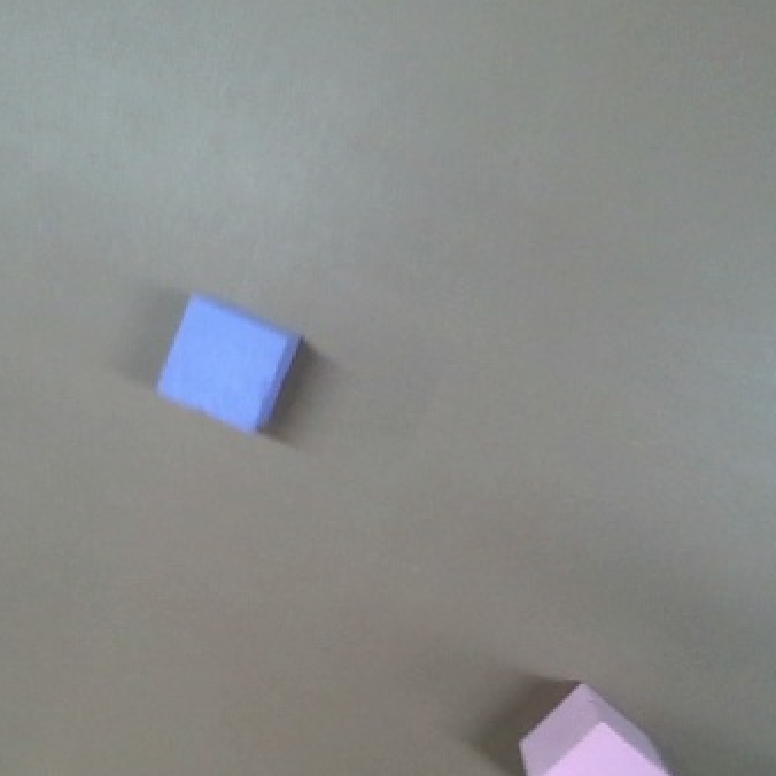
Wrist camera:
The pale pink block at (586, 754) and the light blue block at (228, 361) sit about 310 millimetres from each other.
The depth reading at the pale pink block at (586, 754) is 526 millimetres.
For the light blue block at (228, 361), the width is 66 millimetres.
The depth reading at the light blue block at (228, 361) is 500 millimetres.
